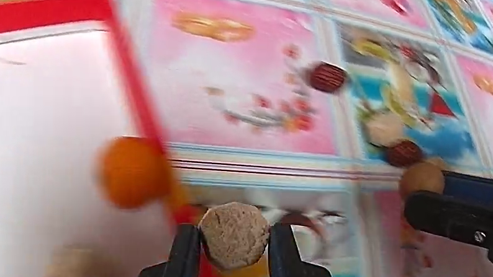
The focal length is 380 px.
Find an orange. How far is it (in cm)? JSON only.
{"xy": [135, 175], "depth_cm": 16.1}
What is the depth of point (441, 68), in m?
0.318
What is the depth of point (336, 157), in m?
0.235
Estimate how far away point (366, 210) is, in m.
0.221
